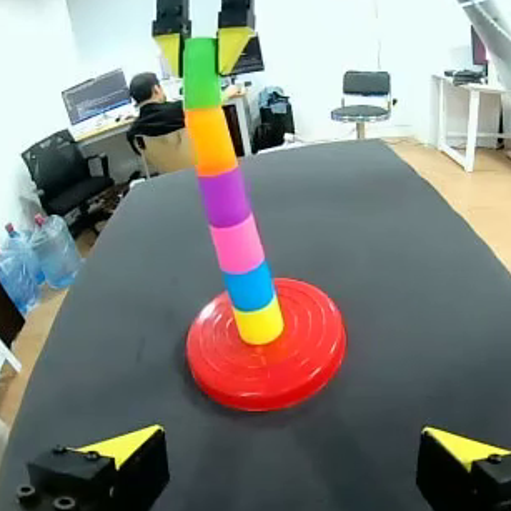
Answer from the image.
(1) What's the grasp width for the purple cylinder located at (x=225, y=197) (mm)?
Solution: I'd say 34 mm.
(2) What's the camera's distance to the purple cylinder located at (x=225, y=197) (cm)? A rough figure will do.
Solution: The depth is 25 cm.
